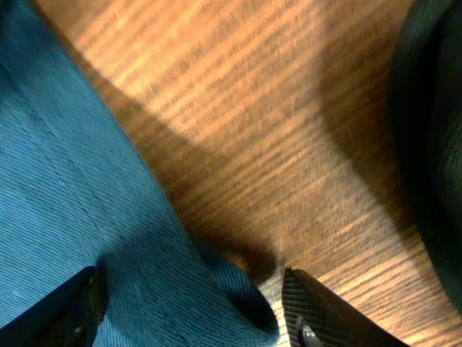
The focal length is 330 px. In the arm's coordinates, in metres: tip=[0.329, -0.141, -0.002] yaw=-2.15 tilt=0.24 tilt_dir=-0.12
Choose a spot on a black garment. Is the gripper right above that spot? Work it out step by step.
Black garment: at (458, 74)
Spot straight below the gripper: (193, 283)
Error right in the picture ≈ 0.052 m
Error up in the picture ≈ 0.058 m
Picture right, in the arm's axes = (cos(yaw), sin(yaw)) = (cos(-2.15), sin(-2.15)) = (-0.547, -0.837)
Picture up, in the arm's axes = (-sin(yaw), cos(yaw)) = (0.837, -0.547)
Move = error right × picture right + error up × picture up = 0.052 × (-0.547, -0.837) + 0.058 × (0.837, -0.547) = (0.020, -0.075) m
Goal = tip + move = (0.329, -0.141) + (0.020, -0.075) = (0.349, -0.216) m
Length of the move = √(0.020² + (-0.075)²) = 0.078 m
Lined up (within 0.02 m)? 0.078 ≥ 0.02, so no
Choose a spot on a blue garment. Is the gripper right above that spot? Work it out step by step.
Blue garment: at (17, 196)
Spot straight below the gripper: (193, 283)
Error right in the picture ≈ -0.053 m
Error up in the picture ≈ 0.023 m
Picture right, in the arm's axes = (cos(yaw), sin(yaw)) = (cos(-2.15), sin(-2.15)) = (-0.547, -0.837)
Picture up, in the arm's axes = (-sin(yaw), cos(yaw)) = (0.837, -0.547)
Move = error right × picture right + error up × picture up = -0.053 × (-0.547, -0.837) + 0.023 × (0.837, -0.547) = (0.048, 0.032) m
Goal = tip + move = (0.329, -0.141) + (0.048, 0.032) = (0.377, -0.109) m
Length of the move = √(0.048² + 0.032²) = 0.058 m
Lined up (within 0.02 m)? 0.058 ≥ 0.02, so no
